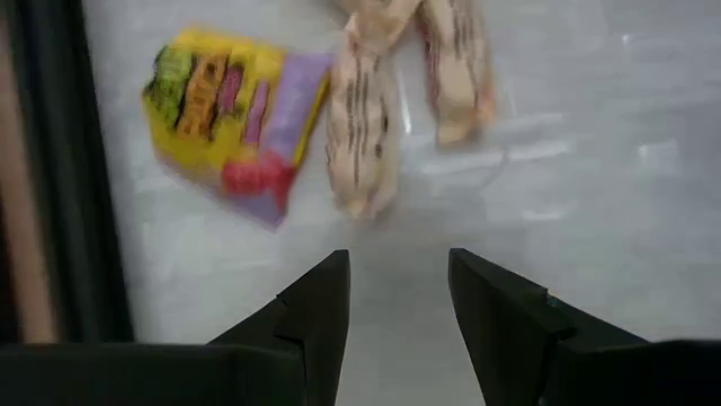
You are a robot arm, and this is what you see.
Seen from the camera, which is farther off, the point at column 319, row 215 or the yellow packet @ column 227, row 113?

the point at column 319, row 215

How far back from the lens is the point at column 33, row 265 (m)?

0.148 metres

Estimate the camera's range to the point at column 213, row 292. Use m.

0.157 metres

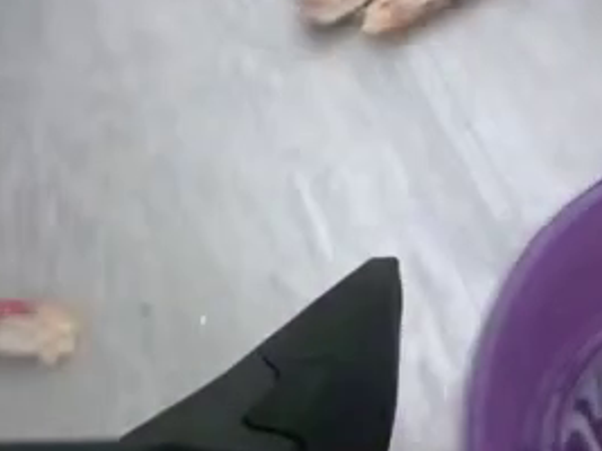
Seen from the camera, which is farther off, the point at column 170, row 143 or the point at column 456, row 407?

the point at column 170, row 143

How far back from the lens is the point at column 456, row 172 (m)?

0.306 metres

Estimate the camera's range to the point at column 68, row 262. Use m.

0.342 metres

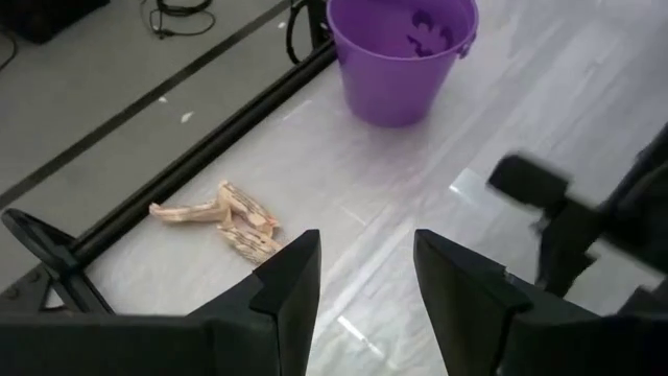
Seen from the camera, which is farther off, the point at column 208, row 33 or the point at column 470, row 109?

the point at column 208, row 33

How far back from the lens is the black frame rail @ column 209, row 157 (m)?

0.388 metres

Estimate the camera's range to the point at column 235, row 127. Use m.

0.396 metres

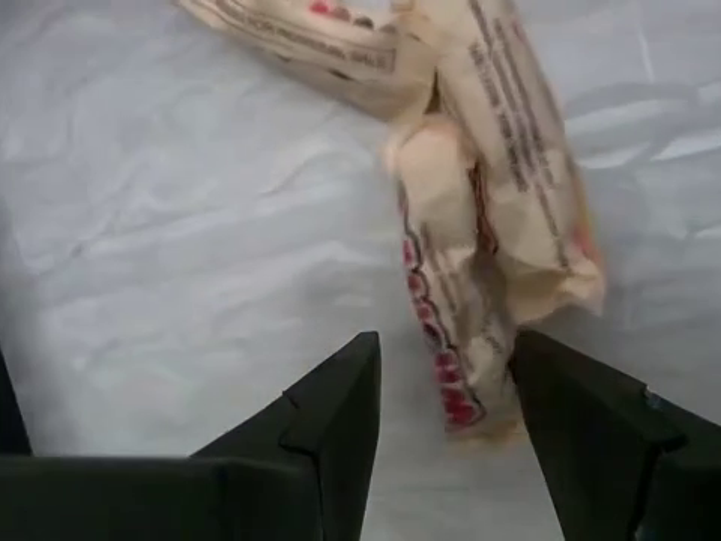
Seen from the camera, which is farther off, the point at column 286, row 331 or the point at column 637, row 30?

the point at column 286, row 331

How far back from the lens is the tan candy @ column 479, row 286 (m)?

0.105 metres

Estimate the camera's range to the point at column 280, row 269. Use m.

0.131 metres

